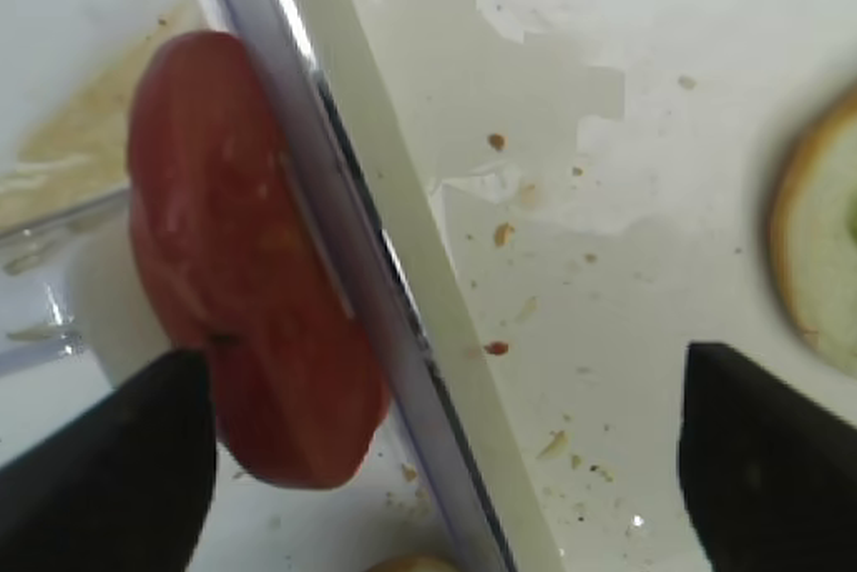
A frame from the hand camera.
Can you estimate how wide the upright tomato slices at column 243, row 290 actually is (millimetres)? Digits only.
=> 32
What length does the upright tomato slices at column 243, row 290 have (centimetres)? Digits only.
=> 8.7
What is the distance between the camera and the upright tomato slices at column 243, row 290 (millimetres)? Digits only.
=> 140
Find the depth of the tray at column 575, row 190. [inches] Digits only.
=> 7.7
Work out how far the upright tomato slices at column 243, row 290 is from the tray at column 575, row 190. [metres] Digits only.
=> 0.088
